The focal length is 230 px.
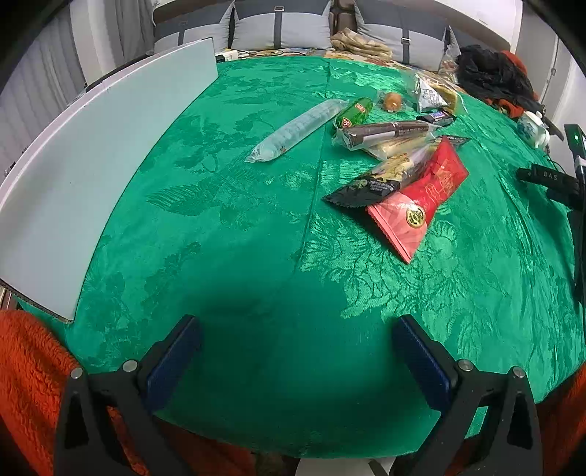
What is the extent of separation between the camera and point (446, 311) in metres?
0.112

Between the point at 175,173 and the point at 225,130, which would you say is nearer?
the point at 175,173

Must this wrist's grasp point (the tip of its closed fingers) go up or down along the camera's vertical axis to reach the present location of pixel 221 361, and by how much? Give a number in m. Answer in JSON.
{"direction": "down", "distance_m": 0.022}

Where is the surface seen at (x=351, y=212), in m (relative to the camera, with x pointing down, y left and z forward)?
(-0.026, -0.038, 0.149)

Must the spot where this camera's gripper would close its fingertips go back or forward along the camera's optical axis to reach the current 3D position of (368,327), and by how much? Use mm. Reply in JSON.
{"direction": "back", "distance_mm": 20}

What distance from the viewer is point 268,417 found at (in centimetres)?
8.8

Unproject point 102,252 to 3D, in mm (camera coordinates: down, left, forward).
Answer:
(1, 158, 134)

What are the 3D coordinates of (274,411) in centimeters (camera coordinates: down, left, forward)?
(7.8, 1.0, 8.9)

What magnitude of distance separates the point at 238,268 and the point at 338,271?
0.190 ft

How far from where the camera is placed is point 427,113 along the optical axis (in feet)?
0.834

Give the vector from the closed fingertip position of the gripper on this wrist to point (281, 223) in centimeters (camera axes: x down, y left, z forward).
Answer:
(-5.2, 0.9, 1.4)

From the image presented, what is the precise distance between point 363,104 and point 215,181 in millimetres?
181

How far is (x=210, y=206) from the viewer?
154mm

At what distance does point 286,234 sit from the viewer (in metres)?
0.140

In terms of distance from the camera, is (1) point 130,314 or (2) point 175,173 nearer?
(1) point 130,314

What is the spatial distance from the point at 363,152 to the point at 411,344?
16.6 centimetres

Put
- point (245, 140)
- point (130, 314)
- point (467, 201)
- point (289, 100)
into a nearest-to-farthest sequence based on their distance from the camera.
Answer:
point (130, 314)
point (467, 201)
point (245, 140)
point (289, 100)

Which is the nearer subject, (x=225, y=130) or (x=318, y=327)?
(x=318, y=327)

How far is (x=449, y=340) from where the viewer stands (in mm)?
102

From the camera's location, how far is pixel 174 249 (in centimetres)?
13.5

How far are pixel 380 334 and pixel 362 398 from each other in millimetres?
36

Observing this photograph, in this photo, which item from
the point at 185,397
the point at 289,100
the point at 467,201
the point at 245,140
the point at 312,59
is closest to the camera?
the point at 185,397

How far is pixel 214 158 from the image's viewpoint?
185 millimetres

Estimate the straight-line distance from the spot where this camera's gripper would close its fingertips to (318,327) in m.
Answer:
0.023

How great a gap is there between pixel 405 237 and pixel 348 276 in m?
0.043

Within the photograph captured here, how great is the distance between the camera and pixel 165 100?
202mm

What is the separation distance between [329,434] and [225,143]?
0.242 meters
